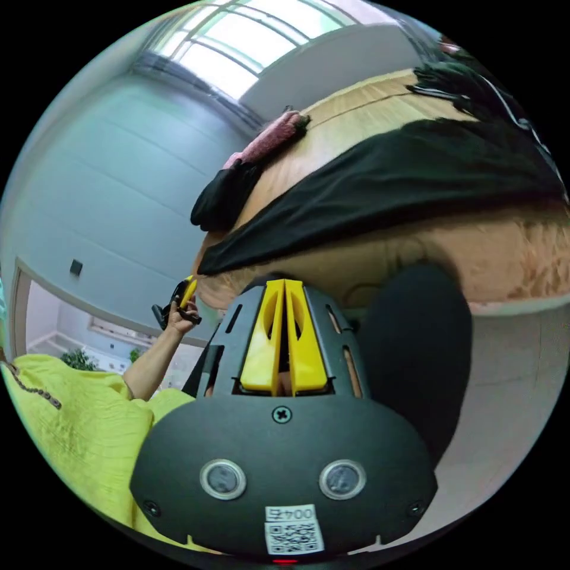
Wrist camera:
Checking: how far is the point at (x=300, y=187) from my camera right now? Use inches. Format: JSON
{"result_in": 13.4}
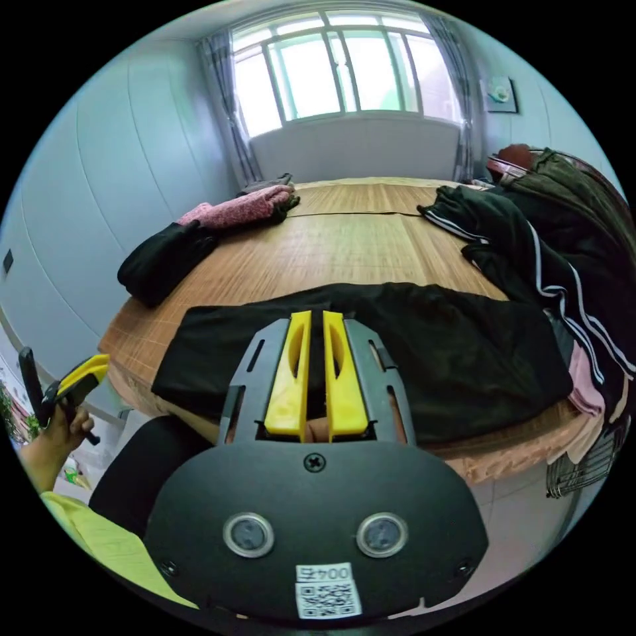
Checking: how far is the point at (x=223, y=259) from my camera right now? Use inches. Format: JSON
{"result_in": 22.5}
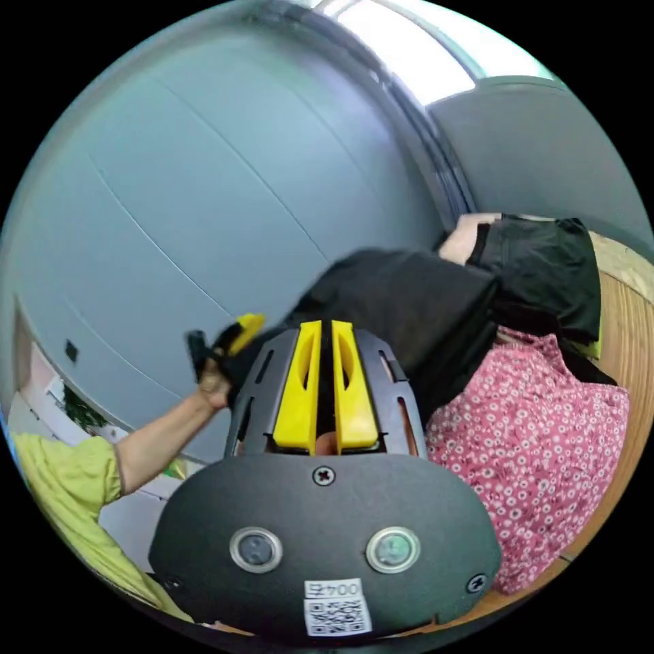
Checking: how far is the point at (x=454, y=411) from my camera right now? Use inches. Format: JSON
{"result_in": 9.6}
